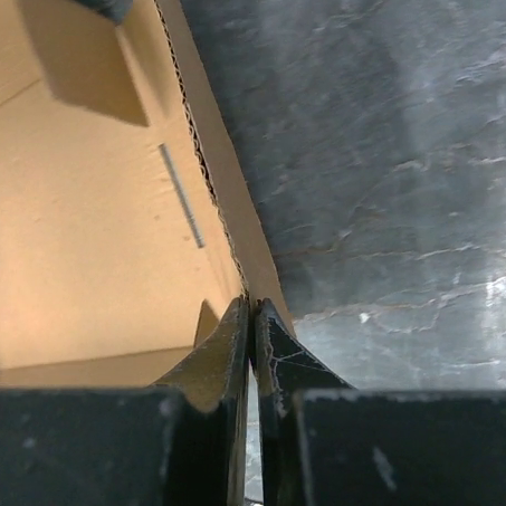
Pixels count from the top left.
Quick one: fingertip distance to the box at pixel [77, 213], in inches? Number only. 6.8
